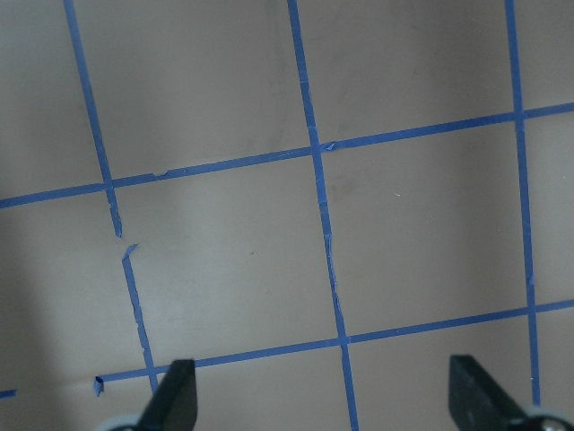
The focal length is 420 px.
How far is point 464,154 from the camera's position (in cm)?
48.3

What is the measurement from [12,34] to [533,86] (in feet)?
1.905

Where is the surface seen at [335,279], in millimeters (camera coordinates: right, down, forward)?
(58, 77, 509)

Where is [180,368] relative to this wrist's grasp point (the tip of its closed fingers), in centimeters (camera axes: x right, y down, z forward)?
(-4.8, -0.7, -2.2)

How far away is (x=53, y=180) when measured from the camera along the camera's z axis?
0.480m

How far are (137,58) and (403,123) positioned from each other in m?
0.305

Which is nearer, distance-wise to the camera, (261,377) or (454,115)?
(454,115)

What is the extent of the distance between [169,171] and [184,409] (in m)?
0.382

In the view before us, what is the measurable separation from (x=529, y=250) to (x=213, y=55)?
438mm

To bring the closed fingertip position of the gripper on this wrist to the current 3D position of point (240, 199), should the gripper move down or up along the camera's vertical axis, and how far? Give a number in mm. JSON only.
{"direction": "up", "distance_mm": 78}

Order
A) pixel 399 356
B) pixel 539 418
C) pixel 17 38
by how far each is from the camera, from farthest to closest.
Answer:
pixel 399 356 > pixel 17 38 > pixel 539 418

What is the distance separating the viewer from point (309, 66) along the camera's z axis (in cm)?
46.3

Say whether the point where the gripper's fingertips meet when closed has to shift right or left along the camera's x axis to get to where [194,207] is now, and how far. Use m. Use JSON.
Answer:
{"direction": "left", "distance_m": 0.123}

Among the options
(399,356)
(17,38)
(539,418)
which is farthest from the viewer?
(399,356)

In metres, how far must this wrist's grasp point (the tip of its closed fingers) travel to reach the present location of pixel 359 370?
0.404

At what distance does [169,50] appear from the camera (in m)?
0.457

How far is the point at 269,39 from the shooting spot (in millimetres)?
456

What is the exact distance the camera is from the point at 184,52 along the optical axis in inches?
18.02

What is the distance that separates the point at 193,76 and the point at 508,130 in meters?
0.363

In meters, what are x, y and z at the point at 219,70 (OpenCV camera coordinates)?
(-0.076, -0.162, 0.462)

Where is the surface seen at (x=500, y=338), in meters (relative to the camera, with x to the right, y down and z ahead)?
(0.268, 0.155, 0.527)

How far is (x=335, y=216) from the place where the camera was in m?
0.495

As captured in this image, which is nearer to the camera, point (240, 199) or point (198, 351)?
point (240, 199)

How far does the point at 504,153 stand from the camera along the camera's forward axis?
48.4cm

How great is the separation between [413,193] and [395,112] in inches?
3.77

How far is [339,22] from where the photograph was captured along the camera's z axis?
1.491 feet

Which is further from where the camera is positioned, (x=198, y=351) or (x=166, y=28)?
(x=198, y=351)
